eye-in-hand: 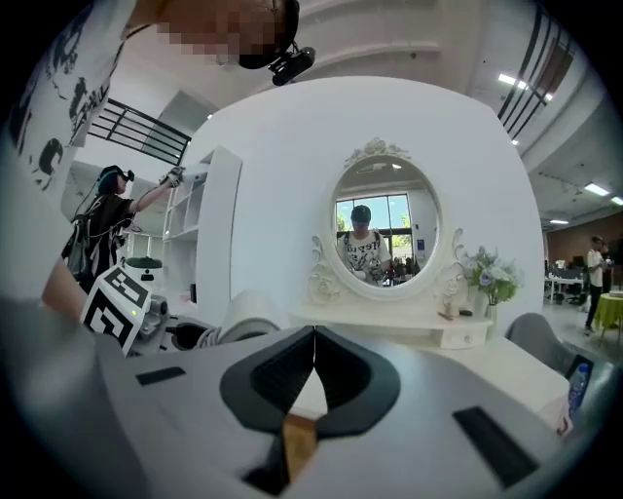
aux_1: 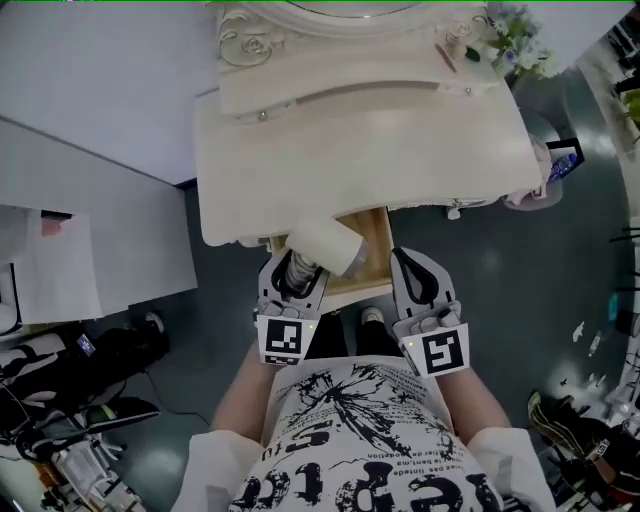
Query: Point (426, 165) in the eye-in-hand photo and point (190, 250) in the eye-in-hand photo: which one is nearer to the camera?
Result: Point (426, 165) in the eye-in-hand photo
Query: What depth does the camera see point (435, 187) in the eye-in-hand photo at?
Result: 0.468 metres
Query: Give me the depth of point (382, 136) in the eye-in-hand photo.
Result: 0.580 metres
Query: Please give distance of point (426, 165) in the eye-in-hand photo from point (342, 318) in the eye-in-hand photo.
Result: 0.726 metres
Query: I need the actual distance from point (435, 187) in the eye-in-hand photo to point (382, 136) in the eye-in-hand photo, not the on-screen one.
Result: 0.362 metres
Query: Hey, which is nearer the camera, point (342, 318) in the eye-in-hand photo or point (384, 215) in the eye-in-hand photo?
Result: Point (342, 318) in the eye-in-hand photo
